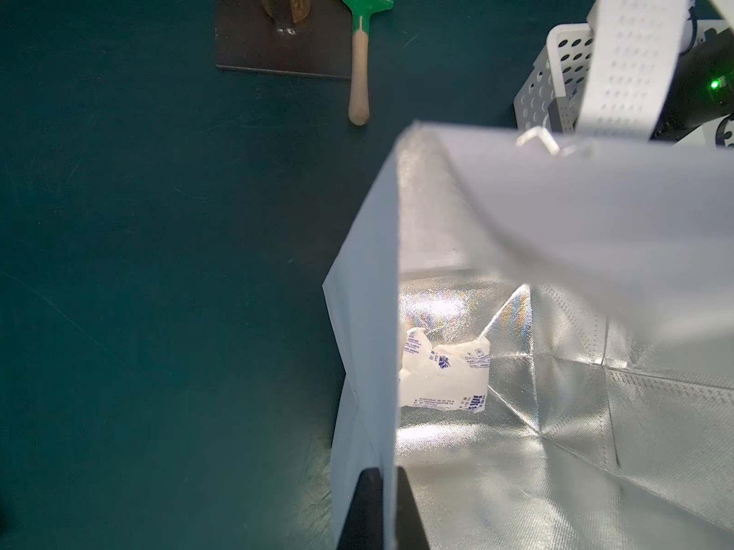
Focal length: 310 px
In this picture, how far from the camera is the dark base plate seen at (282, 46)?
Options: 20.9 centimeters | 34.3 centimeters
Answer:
34.3 centimeters
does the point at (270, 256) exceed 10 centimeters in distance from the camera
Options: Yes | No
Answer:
Yes
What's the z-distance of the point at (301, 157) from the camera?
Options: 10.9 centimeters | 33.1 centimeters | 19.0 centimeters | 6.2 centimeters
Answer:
33.1 centimeters
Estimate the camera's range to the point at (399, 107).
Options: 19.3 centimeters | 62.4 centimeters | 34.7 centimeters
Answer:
34.7 centimeters
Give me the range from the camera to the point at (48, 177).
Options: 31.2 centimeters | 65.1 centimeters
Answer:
31.2 centimeters
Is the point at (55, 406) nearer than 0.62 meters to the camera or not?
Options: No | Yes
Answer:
Yes
